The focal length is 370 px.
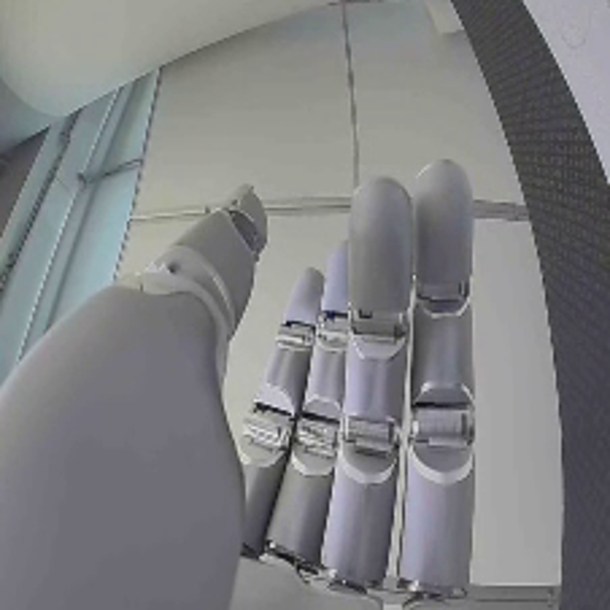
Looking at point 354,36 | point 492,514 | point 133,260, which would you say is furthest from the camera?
point 354,36

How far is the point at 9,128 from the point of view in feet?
4.435

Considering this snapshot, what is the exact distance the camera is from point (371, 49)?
1.378 meters

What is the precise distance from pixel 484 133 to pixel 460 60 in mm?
306

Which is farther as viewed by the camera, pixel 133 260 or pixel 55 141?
pixel 55 141

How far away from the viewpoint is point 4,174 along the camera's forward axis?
4.981 feet

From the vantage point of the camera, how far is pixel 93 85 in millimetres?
1304

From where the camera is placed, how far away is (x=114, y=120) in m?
2.171

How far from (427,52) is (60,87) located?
4.960 feet

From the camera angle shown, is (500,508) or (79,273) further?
(79,273)

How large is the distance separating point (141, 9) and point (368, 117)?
84.0 cm

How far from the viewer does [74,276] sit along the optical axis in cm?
158.4

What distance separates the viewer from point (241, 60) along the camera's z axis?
1507 mm

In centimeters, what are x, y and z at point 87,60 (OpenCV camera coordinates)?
(-80.6, -81.8, 118.4)

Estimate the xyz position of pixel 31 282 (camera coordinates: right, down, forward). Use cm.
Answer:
(-129.7, -11.4, 143.3)

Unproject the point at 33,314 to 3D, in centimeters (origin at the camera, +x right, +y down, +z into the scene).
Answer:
(-126.3, 1.7, 141.1)

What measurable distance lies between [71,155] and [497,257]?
2.223 metres

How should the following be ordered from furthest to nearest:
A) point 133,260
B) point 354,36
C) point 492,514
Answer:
1. point 354,36
2. point 133,260
3. point 492,514

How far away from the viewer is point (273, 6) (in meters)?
1.113

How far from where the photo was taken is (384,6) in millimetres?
1478

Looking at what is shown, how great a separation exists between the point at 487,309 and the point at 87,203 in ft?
6.456

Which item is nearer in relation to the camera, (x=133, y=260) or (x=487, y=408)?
(x=487, y=408)

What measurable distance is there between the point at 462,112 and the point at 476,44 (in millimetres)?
887
